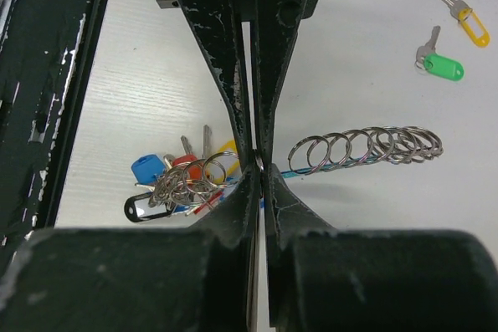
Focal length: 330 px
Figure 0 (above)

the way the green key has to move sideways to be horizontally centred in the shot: left.
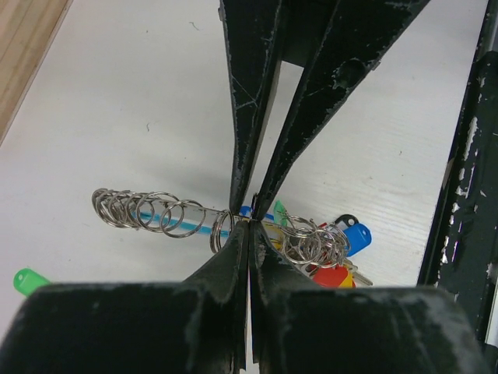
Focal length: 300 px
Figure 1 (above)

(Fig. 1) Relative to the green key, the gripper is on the right.
